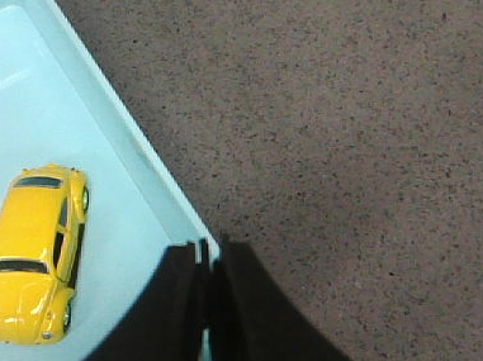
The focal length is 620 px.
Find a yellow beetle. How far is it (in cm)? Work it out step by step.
Pixel: (43, 214)
Edge pixels: (21, 342), (51, 164)
Span in the image = √((51 − 21)² + (342 − 164)²) = 181 px
True span ≈ 10.2 cm
Distance from the camera = focal length × true span ÷ span in the image = 620 × 10.2 ÷ 181 = 34.9 cm
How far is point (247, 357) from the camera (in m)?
0.08
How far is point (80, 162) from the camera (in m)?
0.40
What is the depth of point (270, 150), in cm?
40.2
